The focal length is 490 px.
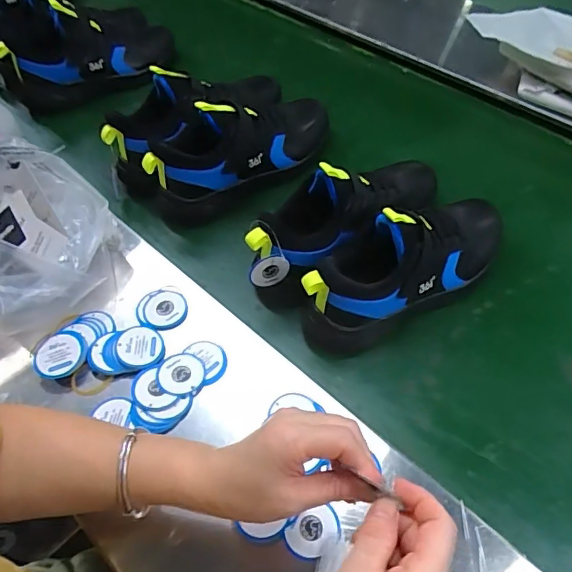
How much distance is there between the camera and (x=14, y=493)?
35.9 centimetres

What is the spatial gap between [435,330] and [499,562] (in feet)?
0.766

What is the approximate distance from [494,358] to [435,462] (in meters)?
0.144

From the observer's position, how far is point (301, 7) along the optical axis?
0.923 m

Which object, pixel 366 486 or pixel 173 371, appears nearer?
pixel 366 486

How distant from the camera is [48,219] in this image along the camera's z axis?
0.540 meters

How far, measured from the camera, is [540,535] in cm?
44.0

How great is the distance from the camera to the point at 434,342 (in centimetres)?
55.0

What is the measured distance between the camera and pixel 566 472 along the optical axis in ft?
1.541

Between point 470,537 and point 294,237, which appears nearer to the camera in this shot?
point 470,537

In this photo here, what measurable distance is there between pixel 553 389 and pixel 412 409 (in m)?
0.157

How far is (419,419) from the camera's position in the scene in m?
0.500

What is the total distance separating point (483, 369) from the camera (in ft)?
1.756

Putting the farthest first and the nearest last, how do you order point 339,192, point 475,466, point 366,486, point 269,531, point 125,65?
point 125,65, point 339,192, point 475,466, point 269,531, point 366,486

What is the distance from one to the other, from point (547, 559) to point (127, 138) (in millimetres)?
629

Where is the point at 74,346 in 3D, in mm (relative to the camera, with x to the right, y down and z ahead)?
(-217, 62, 506)

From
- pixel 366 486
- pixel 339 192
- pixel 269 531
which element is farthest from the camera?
pixel 339 192

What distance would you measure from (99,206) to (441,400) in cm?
43.4

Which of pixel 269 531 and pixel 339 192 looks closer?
pixel 269 531

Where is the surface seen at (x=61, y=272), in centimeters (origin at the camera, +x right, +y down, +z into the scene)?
(-23.3, -1.4, 51.1)

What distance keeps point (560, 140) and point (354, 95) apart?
0.370 meters

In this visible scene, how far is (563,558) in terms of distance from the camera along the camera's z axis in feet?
1.410

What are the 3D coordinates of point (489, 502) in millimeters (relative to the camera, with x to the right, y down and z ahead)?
(187, 198, 452)
